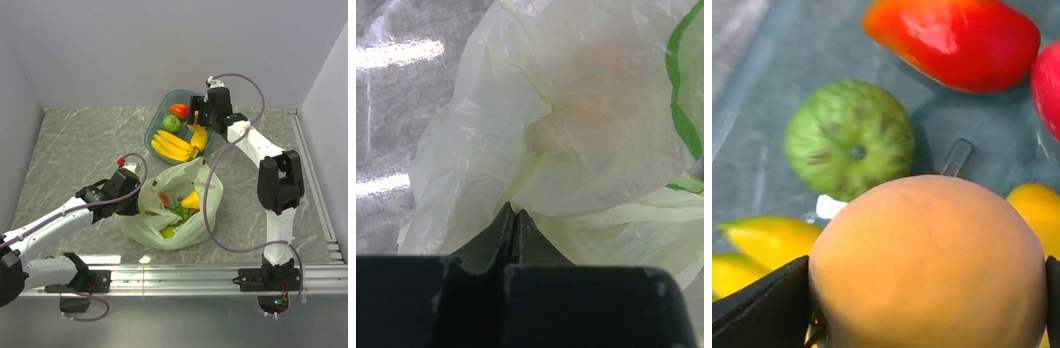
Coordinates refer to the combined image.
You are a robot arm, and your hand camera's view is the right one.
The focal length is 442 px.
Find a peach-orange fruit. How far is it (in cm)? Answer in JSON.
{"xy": [929, 296], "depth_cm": 11.0}
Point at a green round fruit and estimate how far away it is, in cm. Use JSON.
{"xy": [848, 138], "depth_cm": 24.9}
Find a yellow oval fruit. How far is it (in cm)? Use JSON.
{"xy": [1056, 223], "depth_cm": 24.2}
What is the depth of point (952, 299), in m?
0.111
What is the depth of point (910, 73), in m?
0.326
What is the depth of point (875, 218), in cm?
12.2
